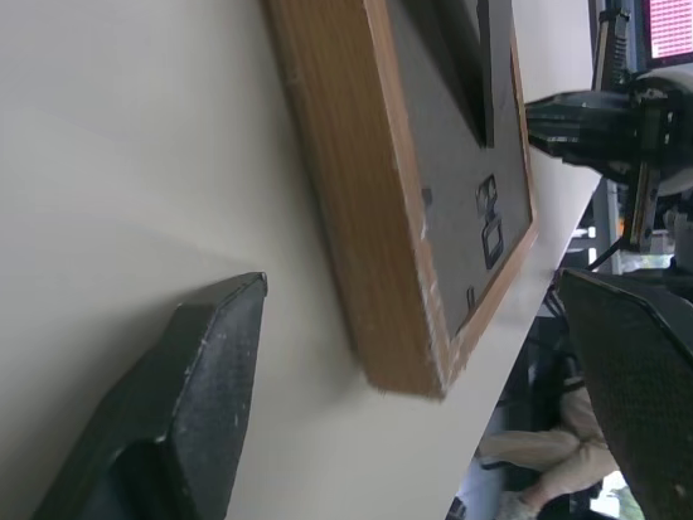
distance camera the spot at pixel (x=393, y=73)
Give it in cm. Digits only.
10.3
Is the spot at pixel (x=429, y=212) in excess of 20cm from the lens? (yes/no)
No.
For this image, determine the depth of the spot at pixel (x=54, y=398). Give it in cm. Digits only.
7.6
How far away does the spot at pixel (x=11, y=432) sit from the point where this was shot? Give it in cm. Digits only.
7.2
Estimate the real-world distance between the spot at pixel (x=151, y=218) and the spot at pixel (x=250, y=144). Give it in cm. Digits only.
2.8
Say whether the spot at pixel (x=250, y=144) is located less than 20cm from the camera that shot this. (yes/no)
Yes.
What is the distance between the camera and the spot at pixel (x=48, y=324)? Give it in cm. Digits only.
7.5
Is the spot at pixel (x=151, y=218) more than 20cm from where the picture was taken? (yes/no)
No.
